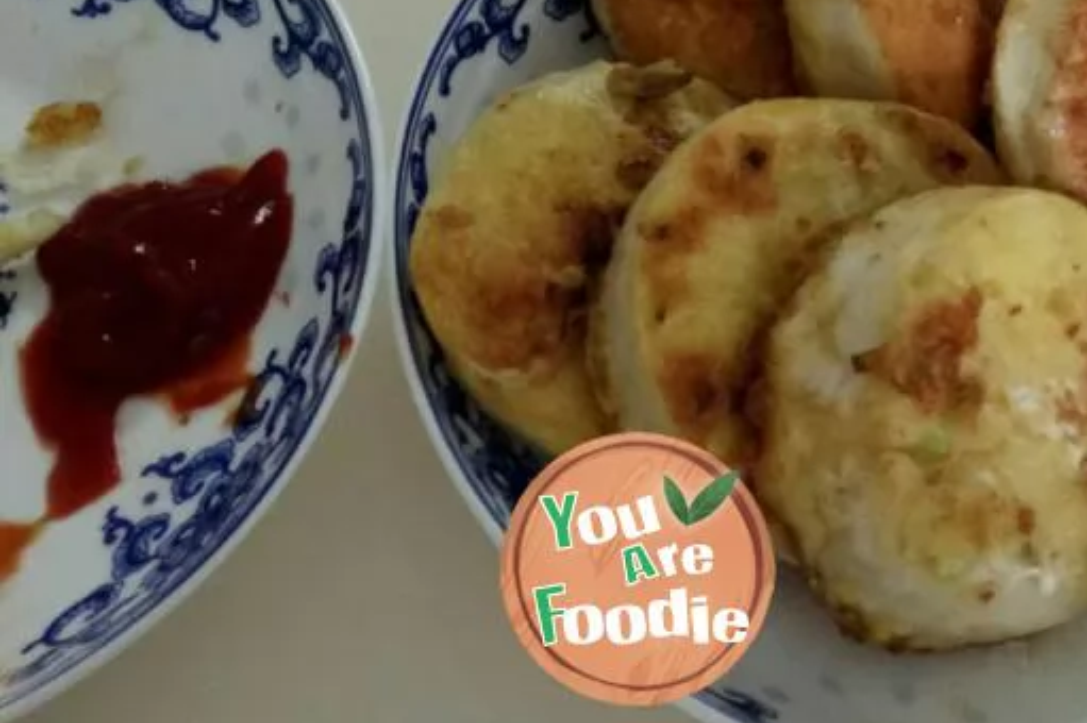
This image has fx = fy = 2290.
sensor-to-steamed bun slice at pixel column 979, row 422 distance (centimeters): 30.7
